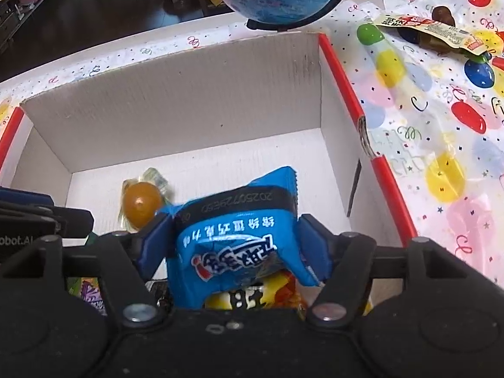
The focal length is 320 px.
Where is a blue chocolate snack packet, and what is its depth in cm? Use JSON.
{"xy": [234, 237], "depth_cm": 12.0}
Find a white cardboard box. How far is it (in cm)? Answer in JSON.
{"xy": [215, 117], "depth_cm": 28.8}
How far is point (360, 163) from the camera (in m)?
0.18
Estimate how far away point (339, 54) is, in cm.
36.5
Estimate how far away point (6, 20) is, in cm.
243.4
